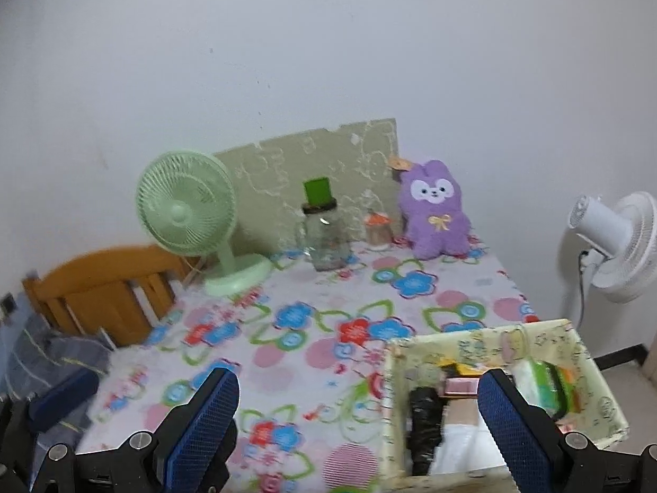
Prompt: Checking: how far is the purple plush toy at x=431, y=211 from my camera right now, in mm? A rough figure will do. Answer in a sentence.
Response: The purple plush toy at x=431, y=211 sits about 639mm away.

Prompt: 90mm wide hole, the purple plush toy at x=431, y=211 pass or not
Answer yes or no.
Response: no

Prompt: Compare the depth of the white fan at x=619, y=243 and the flowered tablecloth at x=307, y=344. Which is farther? Answer in a sentence.
Response: The farther one is the white fan.

Prompt: What's the as-the-crow-flies distance from the green fan at x=184, y=211 to the white fan at x=619, y=243, in mm? A rough figure will do. Answer in a sentence.
Response: They're about 927mm apart.

